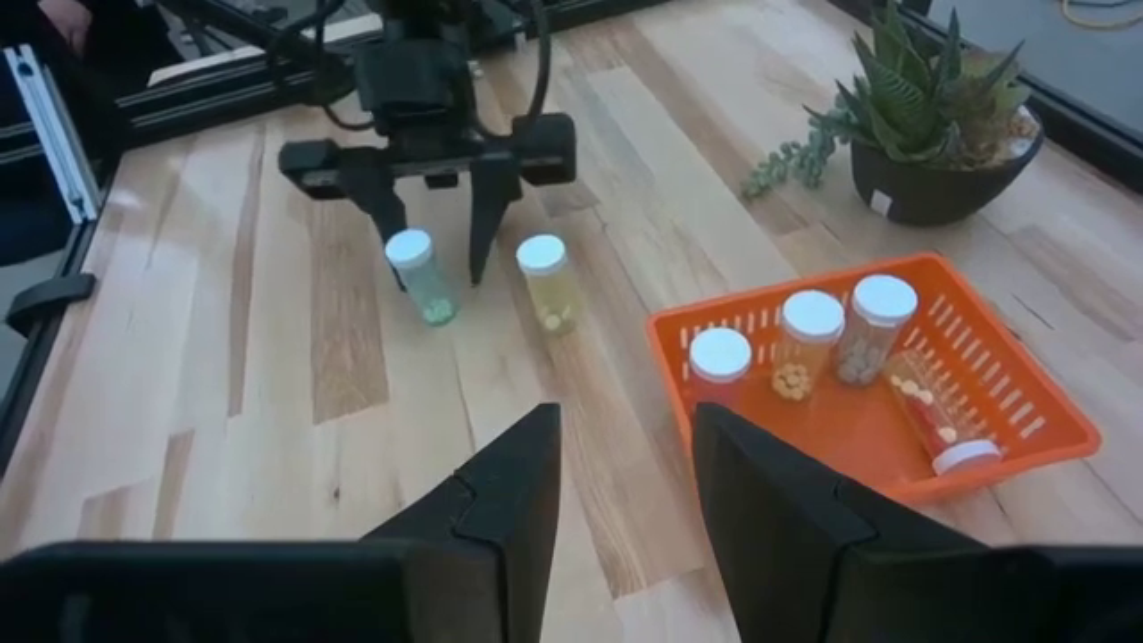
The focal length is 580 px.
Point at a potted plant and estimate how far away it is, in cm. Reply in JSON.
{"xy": [931, 116], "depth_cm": 31.7}
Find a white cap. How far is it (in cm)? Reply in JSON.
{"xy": [720, 350], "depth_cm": 25.7}
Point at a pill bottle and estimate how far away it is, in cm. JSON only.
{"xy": [883, 300], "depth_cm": 26.3}
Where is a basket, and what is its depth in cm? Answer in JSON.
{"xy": [847, 427], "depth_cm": 29.2}
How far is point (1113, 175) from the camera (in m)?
0.380
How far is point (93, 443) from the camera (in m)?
0.348
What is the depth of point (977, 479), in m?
0.220
